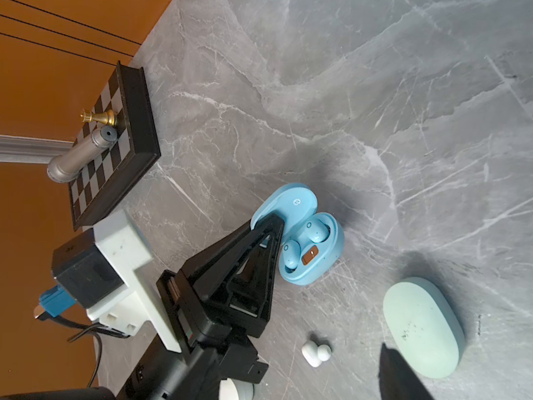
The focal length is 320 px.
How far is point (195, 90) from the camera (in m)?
0.430
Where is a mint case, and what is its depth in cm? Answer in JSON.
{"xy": [422, 326], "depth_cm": 20.7}
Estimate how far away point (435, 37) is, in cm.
22.9
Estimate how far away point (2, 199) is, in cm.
69.7
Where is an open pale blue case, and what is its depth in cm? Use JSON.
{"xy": [299, 276], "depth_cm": 23.7}
